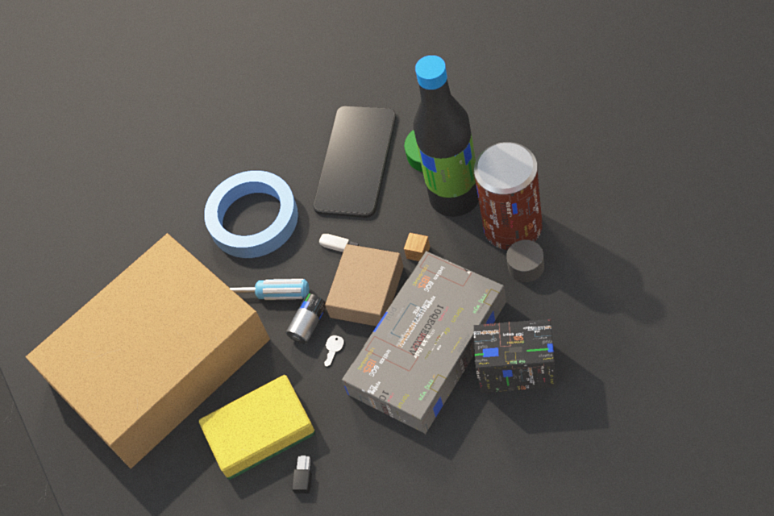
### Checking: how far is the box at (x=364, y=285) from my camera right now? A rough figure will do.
The distance from the camera to the box at (x=364, y=285) is 5 feet.

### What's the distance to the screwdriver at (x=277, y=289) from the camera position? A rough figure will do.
The distance between the camera and the screwdriver at (x=277, y=289) comes out to 5 feet.

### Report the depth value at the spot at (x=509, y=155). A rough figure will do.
From the lens, the spot at (x=509, y=155) is about 4 feet away.

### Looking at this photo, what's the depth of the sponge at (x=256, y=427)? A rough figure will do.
Judging by eye, the sponge at (x=256, y=427) is 4 feet from the camera.

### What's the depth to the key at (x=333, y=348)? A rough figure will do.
From where the picture was taken, the key at (x=333, y=348) is about 5 feet away.

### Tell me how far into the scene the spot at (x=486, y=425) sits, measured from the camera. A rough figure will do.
The spot at (x=486, y=425) appears at a camera distance of 4 feet.

